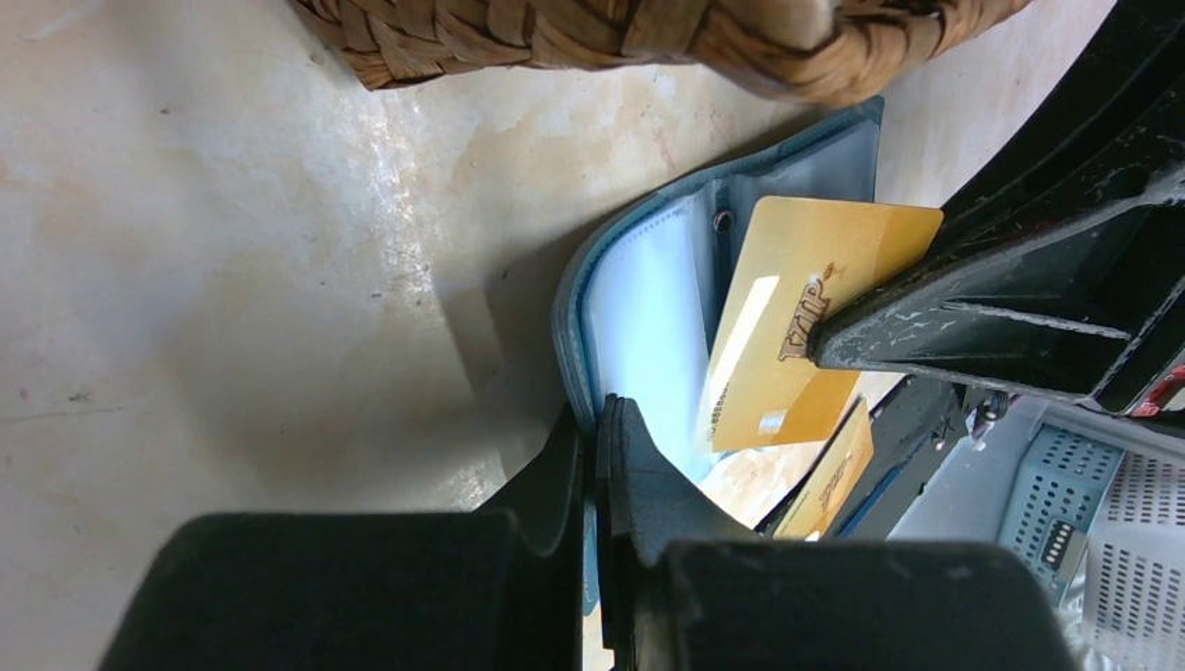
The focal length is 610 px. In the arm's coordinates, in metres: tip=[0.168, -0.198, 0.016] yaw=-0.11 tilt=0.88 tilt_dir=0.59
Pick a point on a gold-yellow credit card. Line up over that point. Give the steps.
Gold-yellow credit card: at (825, 248)
Spot straight below the gripper: (582, 403)
Gap right in the picture ≈ 0.058 m
Gap up in the picture ≈ 0.037 m
Picture right, in the arm's axes = (cos(yaw), sin(yaw)) = (cos(-0.11), sin(-0.11)) = (0.994, -0.110)
Picture up, in the arm's axes = (-sin(yaw), cos(yaw)) = (0.110, 0.994)
Move = gap right × picture right + gap up × picture up = 0.058 × (0.994, -0.110) + 0.037 × (0.110, 0.994) = (0.062, 0.030) m
New position = tip + move = (0.168, -0.198) + (0.062, 0.030) = (0.230, -0.168) m
Length of the move = √(0.062² + 0.030²) = 0.069 m
Lined up before the move (within 0.02 m)? 0.069 ≥ 0.02, so no
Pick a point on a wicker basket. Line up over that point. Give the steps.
Wicker basket: at (804, 49)
Spot straight below the gripper: (582, 403)
Gap right in the picture ≈ -0.048 m, ignoring height (the point only appears right of the landing spot because of the viewpoint)
Gap up in the picture ≈ 0.073 m
Picture right, in the arm's axes = (cos(yaw), sin(yaw)) = (cos(-0.11), sin(-0.11)) = (0.994, -0.110)
Picture up, in the arm's axes = (-sin(yaw), cos(yaw)) = (0.110, 0.994)
Move = gap right × picture right + gap up × picture up = -0.048 × (0.994, -0.110) + 0.073 × (0.110, 0.994) = (-0.040, 0.078) m
New position = tip + move = (0.168, -0.198) + (-0.040, 0.078) = (0.128, -0.120) m
Length of the move = √((-0.040)² + 0.078²) = 0.088 m
Lined up before the move (within 0.02 m)? 0.088 ≥ 0.02, so no
